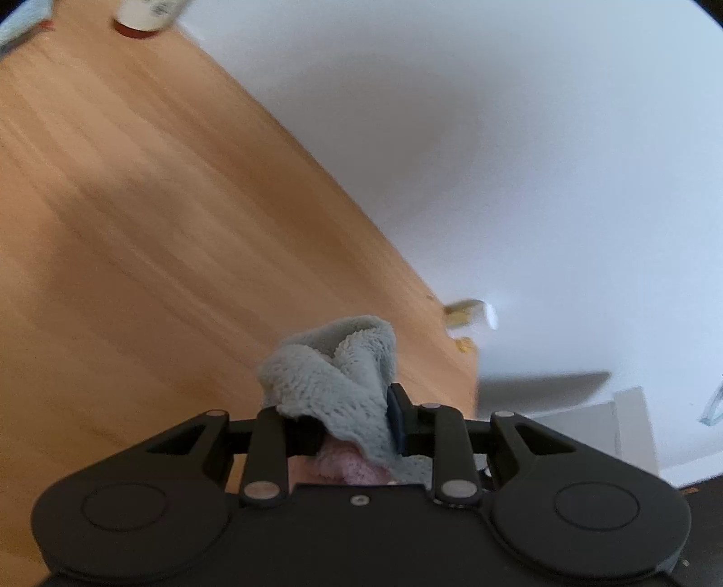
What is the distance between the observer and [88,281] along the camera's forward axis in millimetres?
163

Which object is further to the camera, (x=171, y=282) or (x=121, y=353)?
(x=171, y=282)

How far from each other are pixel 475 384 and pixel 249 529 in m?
0.542

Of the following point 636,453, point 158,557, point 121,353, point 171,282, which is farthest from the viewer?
point 636,453

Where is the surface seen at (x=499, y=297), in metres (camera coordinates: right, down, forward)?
(0.202, -0.017, 0.474)

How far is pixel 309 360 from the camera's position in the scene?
0.342 feet

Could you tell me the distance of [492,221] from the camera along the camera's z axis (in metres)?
0.379

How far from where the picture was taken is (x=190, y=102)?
9.80 inches

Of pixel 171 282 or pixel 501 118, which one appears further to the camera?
pixel 501 118

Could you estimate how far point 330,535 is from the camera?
1.88 inches

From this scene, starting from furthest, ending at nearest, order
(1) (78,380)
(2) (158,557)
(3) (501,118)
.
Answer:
(3) (501,118) → (1) (78,380) → (2) (158,557)

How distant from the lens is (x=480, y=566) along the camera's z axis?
0.039m

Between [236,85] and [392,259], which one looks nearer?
[236,85]

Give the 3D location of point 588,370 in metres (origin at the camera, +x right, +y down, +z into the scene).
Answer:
(0.444, 0.122, 0.554)

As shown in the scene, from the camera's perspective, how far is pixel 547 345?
530 millimetres

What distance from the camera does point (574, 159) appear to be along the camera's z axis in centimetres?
28.5

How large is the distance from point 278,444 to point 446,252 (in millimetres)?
399

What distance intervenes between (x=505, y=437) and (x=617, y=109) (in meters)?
0.354

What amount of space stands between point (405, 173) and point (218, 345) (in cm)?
27.1

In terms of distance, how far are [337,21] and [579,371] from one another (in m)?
0.687

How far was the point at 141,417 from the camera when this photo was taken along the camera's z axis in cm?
17.2

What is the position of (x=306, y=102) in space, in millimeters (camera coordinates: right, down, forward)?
(-63, -225, 314)

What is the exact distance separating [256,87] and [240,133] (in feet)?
0.243
